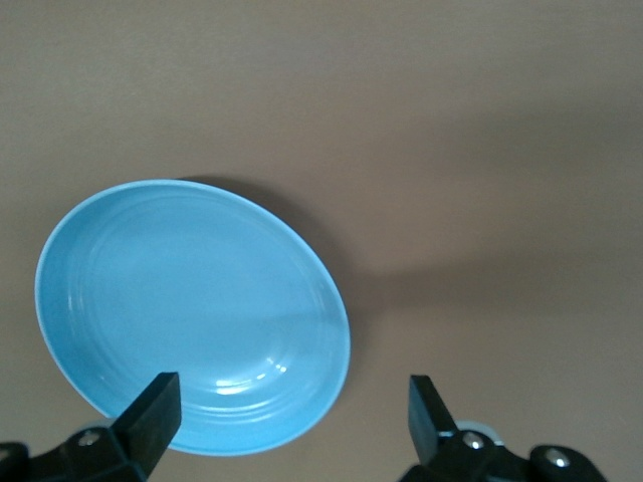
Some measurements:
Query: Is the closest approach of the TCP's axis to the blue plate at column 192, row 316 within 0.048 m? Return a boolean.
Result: false
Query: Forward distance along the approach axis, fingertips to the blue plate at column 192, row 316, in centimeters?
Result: That'd be 9.7 cm.
